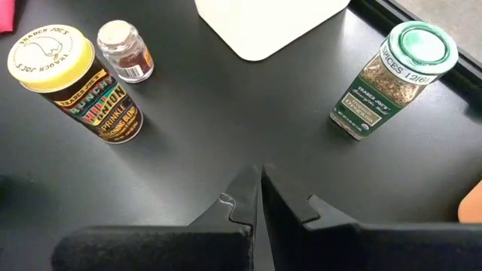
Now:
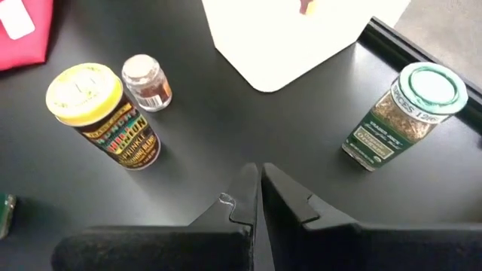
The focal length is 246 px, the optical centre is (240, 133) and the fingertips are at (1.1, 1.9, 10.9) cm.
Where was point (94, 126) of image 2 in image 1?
[65, 94]
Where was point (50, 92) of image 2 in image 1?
[12, 55]
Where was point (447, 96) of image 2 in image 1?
[437, 55]
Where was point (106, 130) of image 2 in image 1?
[79, 98]
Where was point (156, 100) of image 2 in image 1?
[136, 70]
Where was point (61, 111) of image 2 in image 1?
[24, 76]
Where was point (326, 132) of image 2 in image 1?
[314, 101]
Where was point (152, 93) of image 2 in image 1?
[131, 63]
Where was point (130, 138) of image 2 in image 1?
[108, 108]
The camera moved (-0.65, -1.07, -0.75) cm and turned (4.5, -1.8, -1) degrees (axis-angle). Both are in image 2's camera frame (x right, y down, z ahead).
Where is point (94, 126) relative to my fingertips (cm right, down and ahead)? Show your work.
In image 1: (65, 94)
Lens distortion: small
With the camera's turn undone = (65, 94) rotated by (-4.5, 1.8, 1) degrees = (78, 111)
Shift in x = 78 - 94 = -16 px
Pixels from centre = 78 - 240 = -162 px
Depth = (focal length * move right - pixels from centre * move ahead) / shift = (246 * (-0.65) - (-162) * (-0.75)) / (-16) = (-159.9 - 121.5) / (-16) = -281.4 / (-16) = 17.6 cm
Right of the camera = (x - centre x) * depth / focal length = (94 - 240) * 17.6 / 246 = -10.4 cm
Down from the camera = (y - centre y) * depth / focal length = (126 - 133) * 17.6 / 246 = -0.5 cm
From the fingertips = (right, down, depth) - fingertips = (-10.4, -0.5, 17.6) - (1.1, 1.9, 10.9) = (-11.5, -2.4, 6.7) cm
Would the fingertips close on that exact spot? no
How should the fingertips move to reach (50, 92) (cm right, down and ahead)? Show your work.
In image 1: (12, 55)
Lens distortion: small
With the camera's turn undone = (12, 55) rotated by (-4.5, 1.8, 1) degrees = (32, 74)
Shift in x = 32 - 50 = -18 px
Pixels from centre = 32 - 240 = -208 px
Depth = (focal length * move right - pixels from centre * move ahead) / shift = (246 * (-0.65) - (-208) * (-0.75)) / (-18) = (-159.9 - 156) / (-18) = -315.9 / (-18) = 17.5 cm
Right of the camera: about -13.7 cm
Down from the camera: about -3.0 cm
From the fingertips = (right, down, depth) - fingertips = (-13.7, -3.0, 17.5) - (1.1, 1.9, 10.9) = (-14.8, -4.9, 6.6) cm
Would the fingertips close on that exact spot? no
